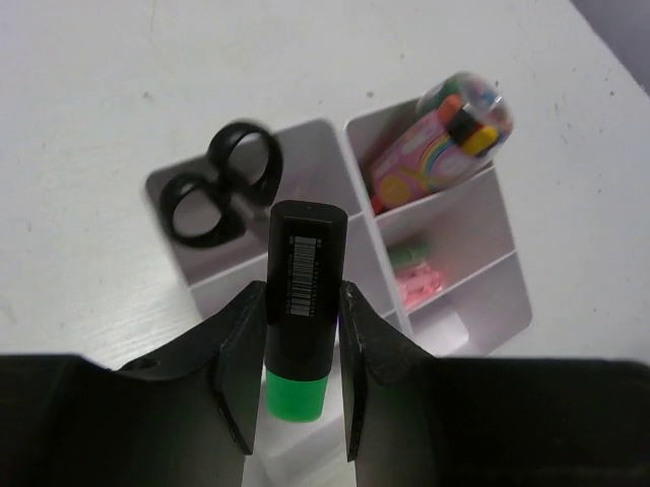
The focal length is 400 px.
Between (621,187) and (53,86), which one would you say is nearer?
(53,86)

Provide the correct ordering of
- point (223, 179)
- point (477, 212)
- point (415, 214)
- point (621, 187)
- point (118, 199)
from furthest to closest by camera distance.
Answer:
point (621, 187) → point (118, 199) → point (477, 212) → point (415, 214) → point (223, 179)

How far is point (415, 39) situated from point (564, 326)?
1.101 ft

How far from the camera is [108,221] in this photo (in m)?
0.29

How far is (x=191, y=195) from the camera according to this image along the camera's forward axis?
0.541 feet

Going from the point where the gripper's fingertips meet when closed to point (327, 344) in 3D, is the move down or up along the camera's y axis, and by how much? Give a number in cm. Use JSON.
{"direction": "down", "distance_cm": 1.8}

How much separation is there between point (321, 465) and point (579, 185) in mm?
380

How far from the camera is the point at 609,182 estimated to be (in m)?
0.43

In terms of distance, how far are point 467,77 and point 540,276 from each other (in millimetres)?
235

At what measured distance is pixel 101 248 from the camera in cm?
27.8

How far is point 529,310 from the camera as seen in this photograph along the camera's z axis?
257mm

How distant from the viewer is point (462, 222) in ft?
0.92

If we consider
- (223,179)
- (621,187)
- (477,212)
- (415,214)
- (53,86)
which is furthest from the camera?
(621,187)

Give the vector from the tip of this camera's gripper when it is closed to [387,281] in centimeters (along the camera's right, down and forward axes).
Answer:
(4.2, 0.1, 6.1)

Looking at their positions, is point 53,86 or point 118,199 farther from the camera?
point 53,86

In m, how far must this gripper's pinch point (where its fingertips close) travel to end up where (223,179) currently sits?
0.06

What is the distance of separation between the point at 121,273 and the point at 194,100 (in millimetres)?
162

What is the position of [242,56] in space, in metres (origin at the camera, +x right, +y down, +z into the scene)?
(-0.071, -0.181, 0.374)

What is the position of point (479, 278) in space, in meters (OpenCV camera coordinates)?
(0.117, 0.022, 0.286)

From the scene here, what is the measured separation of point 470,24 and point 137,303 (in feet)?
1.59

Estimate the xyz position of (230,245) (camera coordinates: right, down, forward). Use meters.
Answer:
(-0.046, -0.001, 0.210)

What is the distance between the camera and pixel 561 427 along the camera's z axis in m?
0.03

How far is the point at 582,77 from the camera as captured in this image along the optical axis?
0.49 meters

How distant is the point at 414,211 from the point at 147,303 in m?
0.19

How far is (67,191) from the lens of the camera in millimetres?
287

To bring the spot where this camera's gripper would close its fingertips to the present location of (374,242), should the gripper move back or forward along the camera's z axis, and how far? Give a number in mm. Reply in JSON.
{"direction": "forward", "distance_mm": 57}
